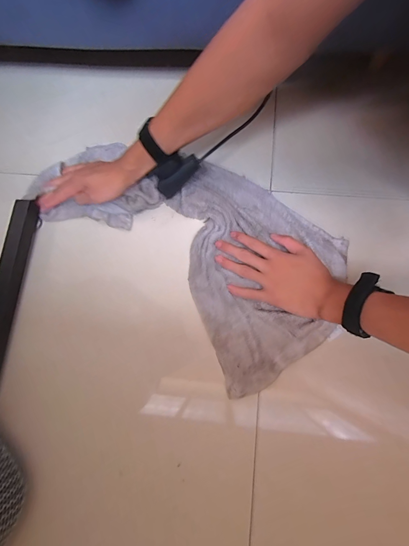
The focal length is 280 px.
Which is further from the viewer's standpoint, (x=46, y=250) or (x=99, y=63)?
(x=99, y=63)

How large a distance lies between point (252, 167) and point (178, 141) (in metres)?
0.14

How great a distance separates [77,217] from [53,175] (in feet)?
0.26

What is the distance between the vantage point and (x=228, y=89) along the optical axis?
296 mm

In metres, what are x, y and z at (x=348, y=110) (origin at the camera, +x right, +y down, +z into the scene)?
(0.245, -0.275, 0.473)

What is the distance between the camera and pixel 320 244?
420mm

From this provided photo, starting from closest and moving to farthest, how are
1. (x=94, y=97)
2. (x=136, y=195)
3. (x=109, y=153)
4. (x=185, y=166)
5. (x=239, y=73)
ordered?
(x=239, y=73) → (x=185, y=166) → (x=136, y=195) → (x=109, y=153) → (x=94, y=97)

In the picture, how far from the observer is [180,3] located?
0.35 meters

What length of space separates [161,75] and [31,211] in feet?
1.10

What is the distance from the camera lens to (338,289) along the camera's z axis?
0.35m

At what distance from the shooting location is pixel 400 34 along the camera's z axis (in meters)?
0.40

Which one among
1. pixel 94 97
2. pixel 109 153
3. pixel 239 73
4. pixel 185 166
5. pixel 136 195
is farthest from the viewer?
pixel 94 97

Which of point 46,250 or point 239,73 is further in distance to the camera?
point 46,250

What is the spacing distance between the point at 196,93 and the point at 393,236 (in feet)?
1.13

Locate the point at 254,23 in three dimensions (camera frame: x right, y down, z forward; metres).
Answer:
(0.044, -0.220, 0.247)

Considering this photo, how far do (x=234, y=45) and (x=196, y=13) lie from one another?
5.78 inches

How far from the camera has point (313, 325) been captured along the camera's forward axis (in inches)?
15.26

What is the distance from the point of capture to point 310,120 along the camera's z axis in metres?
0.47

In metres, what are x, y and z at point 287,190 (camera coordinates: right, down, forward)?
(0.134, -0.132, 0.449)

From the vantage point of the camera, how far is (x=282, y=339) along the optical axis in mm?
392

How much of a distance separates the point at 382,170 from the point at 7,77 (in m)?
0.68

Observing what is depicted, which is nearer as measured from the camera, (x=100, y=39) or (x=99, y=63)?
(x=100, y=39)

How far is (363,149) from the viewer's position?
18.36 inches
